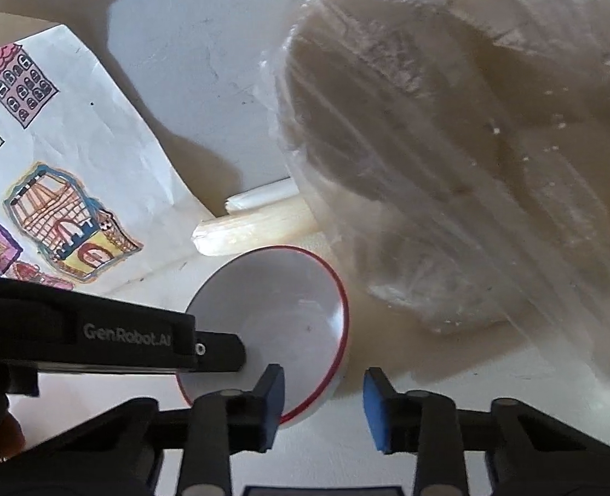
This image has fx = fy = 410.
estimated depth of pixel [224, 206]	25 cm
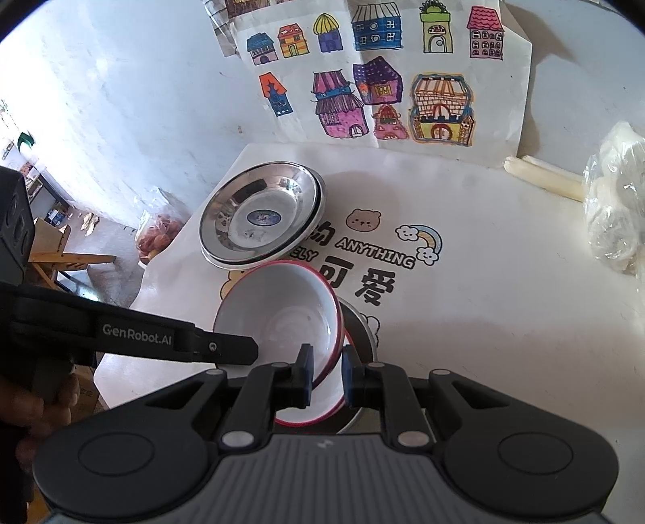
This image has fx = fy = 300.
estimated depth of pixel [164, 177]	81 cm
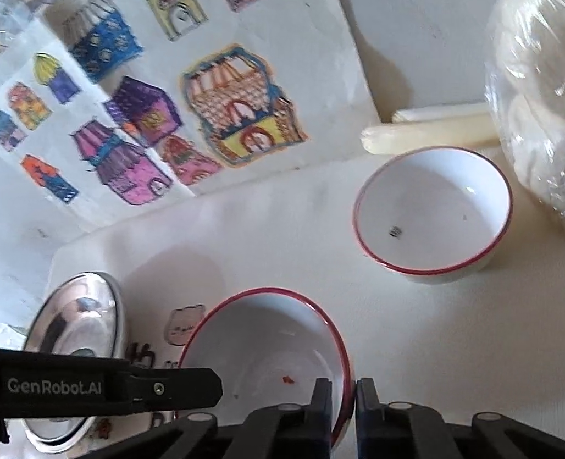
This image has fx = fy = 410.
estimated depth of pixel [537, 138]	17 cm
